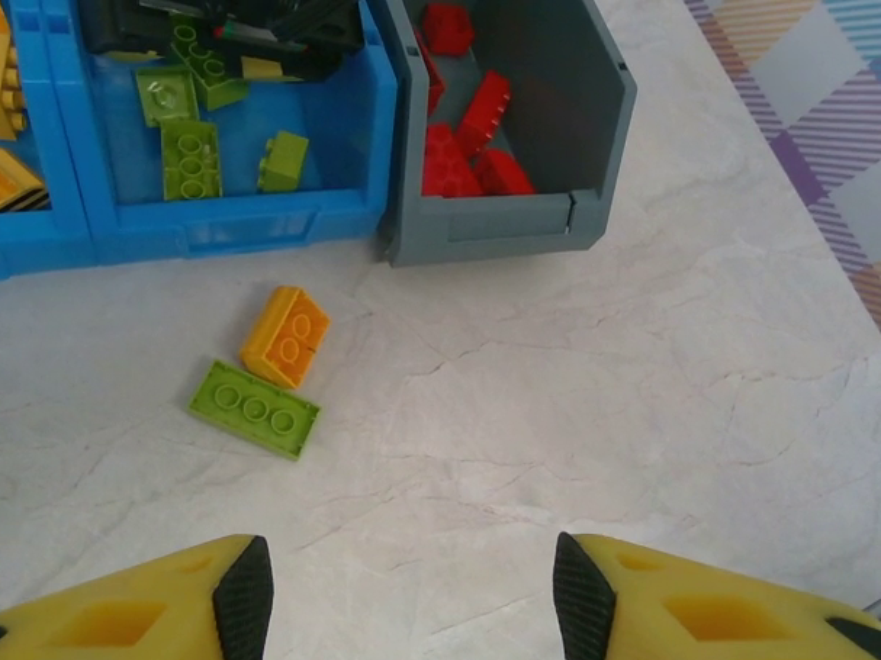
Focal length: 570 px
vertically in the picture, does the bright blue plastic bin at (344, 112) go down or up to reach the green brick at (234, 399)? down
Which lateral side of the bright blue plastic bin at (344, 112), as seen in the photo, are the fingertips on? right
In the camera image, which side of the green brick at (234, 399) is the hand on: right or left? right
